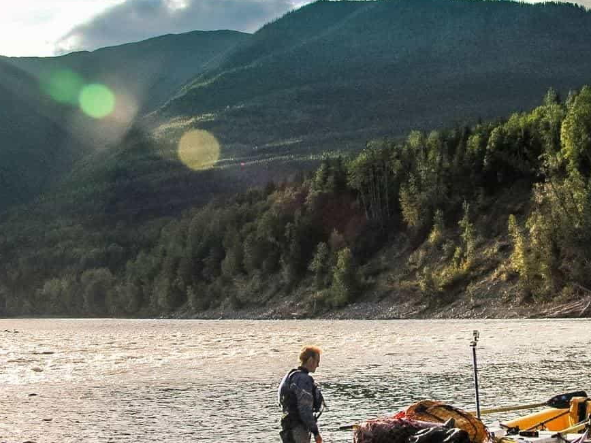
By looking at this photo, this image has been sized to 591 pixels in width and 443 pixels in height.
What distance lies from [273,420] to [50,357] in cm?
2940

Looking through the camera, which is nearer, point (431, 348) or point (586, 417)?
point (586, 417)

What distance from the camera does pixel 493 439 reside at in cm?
1449

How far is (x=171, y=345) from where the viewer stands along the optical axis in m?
58.1

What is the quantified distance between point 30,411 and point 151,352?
23.8 meters

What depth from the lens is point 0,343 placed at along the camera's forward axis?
64.9 metres

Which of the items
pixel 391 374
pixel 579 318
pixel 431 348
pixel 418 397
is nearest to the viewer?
pixel 418 397

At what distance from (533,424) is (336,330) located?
5493 centimetres

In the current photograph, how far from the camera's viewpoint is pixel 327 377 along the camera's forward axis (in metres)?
33.8

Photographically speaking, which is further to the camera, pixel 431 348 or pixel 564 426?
pixel 431 348

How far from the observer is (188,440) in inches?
807

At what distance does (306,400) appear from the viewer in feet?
48.2

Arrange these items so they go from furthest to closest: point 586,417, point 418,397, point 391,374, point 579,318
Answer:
point 579,318 → point 391,374 → point 418,397 → point 586,417

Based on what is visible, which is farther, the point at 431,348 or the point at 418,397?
the point at 431,348

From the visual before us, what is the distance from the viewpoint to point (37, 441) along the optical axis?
21403mm

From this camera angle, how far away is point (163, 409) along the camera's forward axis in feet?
84.7

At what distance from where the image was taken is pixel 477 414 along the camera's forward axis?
52.0 ft

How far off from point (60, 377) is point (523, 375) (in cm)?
1789

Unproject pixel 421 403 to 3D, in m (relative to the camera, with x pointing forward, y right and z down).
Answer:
(15.15, 2.06, 2.98)

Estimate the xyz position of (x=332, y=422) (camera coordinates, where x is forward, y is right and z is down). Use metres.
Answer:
(22.03, 0.89, 4.75)

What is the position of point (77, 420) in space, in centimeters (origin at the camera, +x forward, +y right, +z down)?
(2461, -559, 513)

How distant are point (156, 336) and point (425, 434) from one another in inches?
2329

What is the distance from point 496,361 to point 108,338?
3833cm
